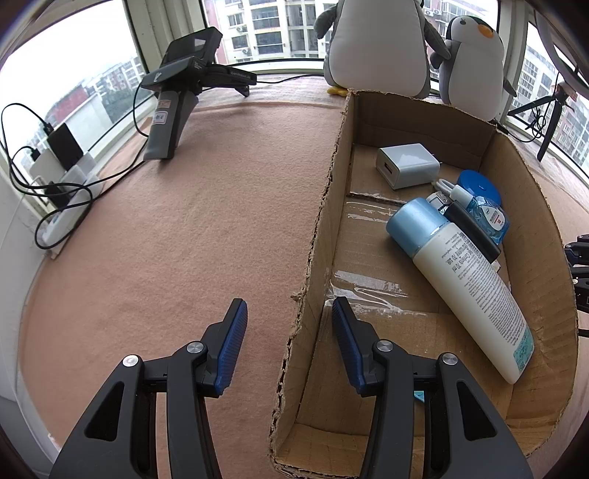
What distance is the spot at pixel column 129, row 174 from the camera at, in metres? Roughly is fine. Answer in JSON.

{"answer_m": 0.23}

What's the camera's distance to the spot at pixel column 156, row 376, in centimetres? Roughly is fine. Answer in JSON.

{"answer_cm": 6}

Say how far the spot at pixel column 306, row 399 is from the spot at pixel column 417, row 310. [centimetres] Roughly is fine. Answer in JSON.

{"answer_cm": 8}

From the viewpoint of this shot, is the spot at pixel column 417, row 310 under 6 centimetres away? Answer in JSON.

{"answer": false}

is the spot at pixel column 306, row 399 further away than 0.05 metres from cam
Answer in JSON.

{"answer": true}

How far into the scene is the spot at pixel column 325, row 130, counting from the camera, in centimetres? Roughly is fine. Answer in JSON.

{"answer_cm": 22}

